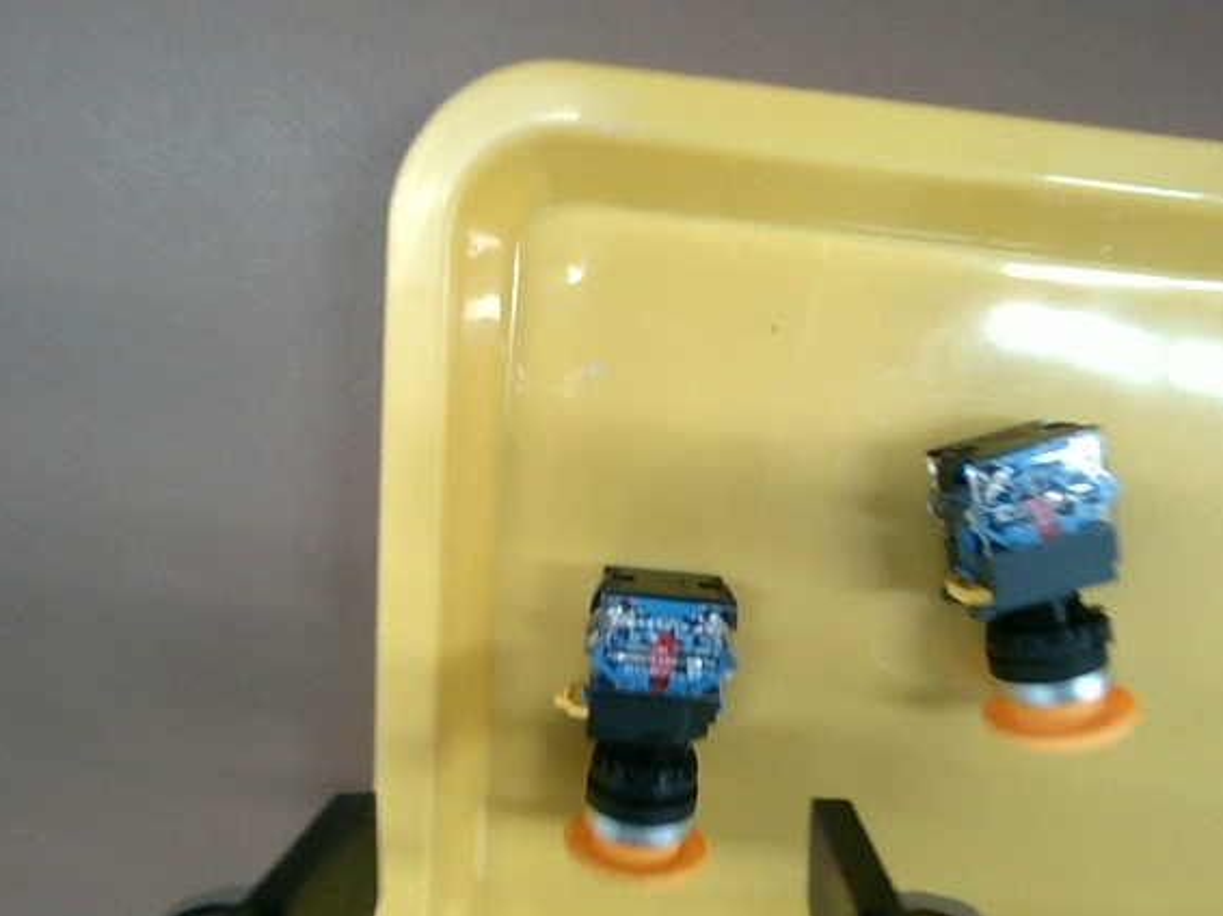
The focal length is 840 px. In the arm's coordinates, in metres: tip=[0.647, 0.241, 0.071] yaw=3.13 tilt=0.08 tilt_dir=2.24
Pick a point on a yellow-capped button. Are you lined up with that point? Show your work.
Yellow-capped button: at (653, 703)
Spot straight below the gripper: (601, 729)
Gap right in the picture ≈ 0.013 m
Gap up in the picture ≈ 0.007 m
Picture right, in the arm's axes = (cos(yaw), sin(yaw)) = (cos(3.13), sin(3.13)) = (-1.000, 0.012)
Picture up, in the arm's axes = (-sin(yaw), cos(yaw)) = (-0.012, -1.000)
Move = gap right × picture right + gap up × picture up = 0.013 × (-1.000, 0.012) + 0.007 × (-0.012, -1.000) = (-0.013, -0.007) m
New position = tip + move = (0.647, 0.241) + (-0.013, -0.007) = (0.634, 0.234) m
Distance to move = √((-0.013)² + (-0.007)²) = 0.015 m
Lined up (within 0.02 m)? 0.015 < 0.02, so yes
